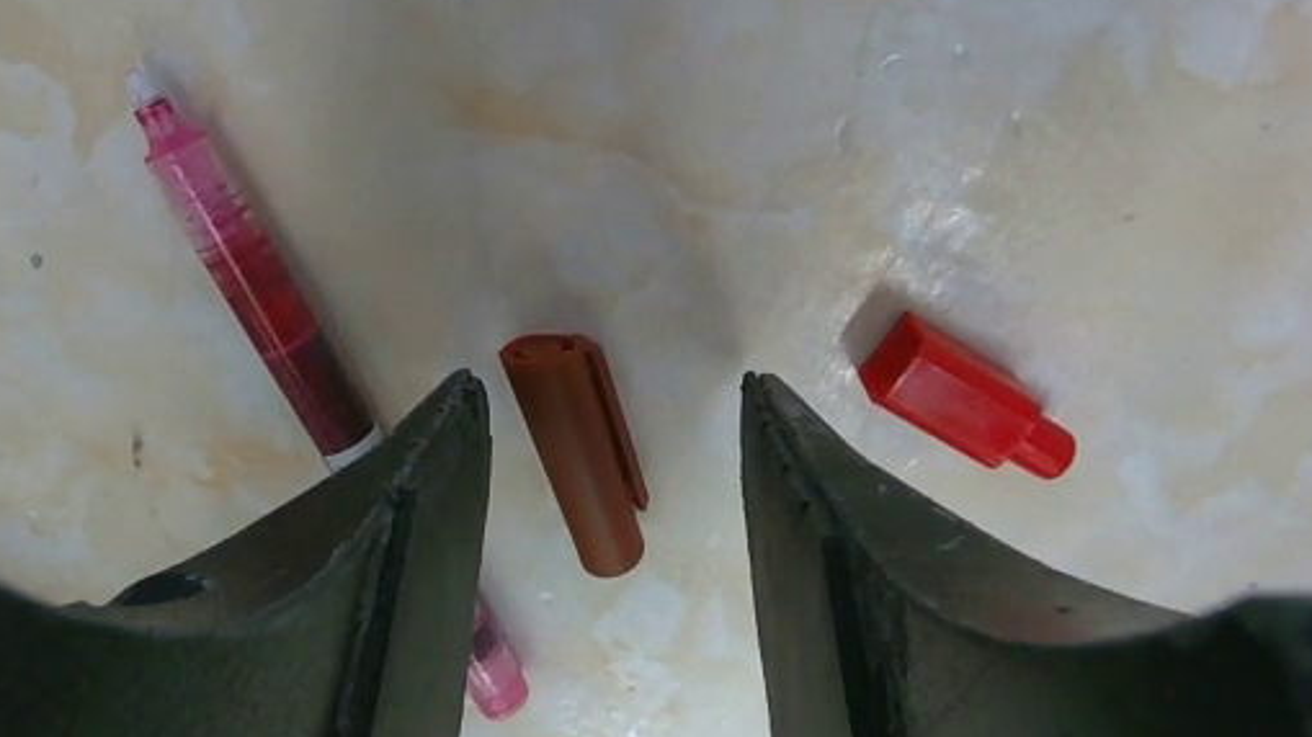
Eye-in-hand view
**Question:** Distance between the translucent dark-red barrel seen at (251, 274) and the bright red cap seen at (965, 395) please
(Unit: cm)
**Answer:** 10.6cm

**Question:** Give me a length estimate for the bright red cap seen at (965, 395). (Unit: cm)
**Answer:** 3.6cm

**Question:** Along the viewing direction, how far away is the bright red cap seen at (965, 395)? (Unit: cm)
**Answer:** 14.9cm

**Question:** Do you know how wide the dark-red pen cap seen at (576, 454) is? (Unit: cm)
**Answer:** 1.4cm

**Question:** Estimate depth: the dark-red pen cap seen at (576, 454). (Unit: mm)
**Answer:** 153mm

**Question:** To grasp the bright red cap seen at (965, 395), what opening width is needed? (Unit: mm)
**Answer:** 14mm

